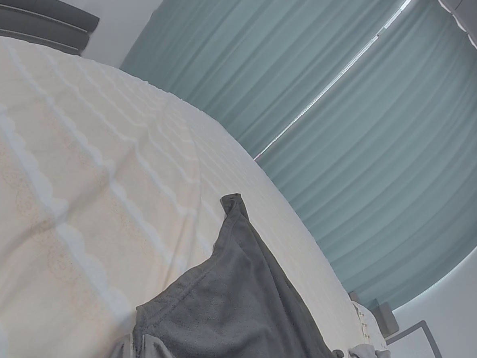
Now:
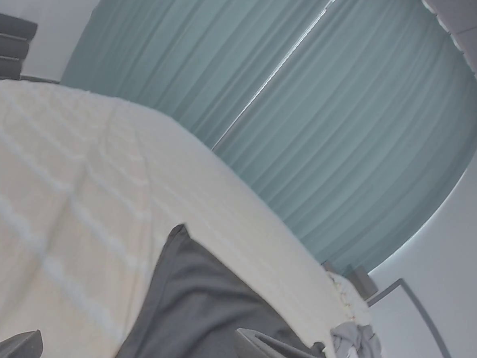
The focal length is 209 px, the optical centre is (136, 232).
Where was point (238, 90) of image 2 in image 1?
[286, 105]
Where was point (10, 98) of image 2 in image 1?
[82, 70]
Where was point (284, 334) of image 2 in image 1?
[308, 325]
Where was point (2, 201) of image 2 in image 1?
[80, 134]
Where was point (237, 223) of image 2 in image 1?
[273, 221]
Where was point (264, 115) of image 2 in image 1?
[308, 133]
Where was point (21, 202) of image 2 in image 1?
[95, 139]
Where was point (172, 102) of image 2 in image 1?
[220, 109]
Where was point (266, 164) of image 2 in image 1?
[305, 182]
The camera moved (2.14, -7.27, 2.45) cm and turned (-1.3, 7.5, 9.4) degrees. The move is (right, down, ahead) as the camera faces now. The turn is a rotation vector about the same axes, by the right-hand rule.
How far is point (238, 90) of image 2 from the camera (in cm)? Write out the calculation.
Match in image 1: (286, 105)
Lens distortion: too large to triangulate
Depth: about 120.4 cm
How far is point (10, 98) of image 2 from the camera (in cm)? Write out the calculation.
Match in image 1: (82, 70)
Lens distortion: too large to triangulate
Depth: about 31.2 cm
